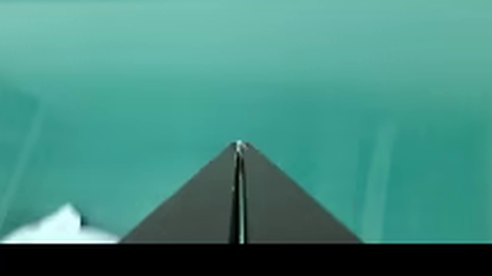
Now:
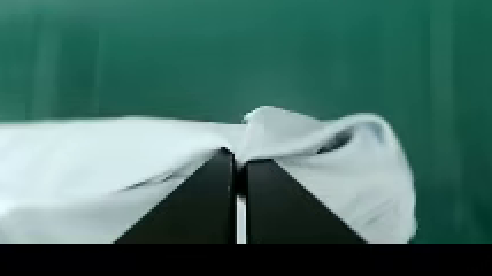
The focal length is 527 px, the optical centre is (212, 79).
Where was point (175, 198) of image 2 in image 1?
on the gripper
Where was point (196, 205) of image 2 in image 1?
on the gripper
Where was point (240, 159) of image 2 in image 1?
moved
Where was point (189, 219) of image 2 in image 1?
on the gripper
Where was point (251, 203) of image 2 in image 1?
on the gripper
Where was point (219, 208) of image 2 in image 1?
on the gripper
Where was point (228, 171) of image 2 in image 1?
on the gripper
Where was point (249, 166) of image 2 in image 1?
on the gripper
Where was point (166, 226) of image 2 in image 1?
on the gripper
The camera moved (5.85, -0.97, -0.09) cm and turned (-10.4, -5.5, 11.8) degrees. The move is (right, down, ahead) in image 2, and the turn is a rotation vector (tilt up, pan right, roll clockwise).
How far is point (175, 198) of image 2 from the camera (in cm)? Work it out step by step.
In image 1: it moves with the camera, so can't triangulate
Depth by eye ≈ 12.4 cm
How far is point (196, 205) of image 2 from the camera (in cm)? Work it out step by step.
In image 1: it moves with the camera, so can't triangulate
Depth by eye ≈ 12.0 cm
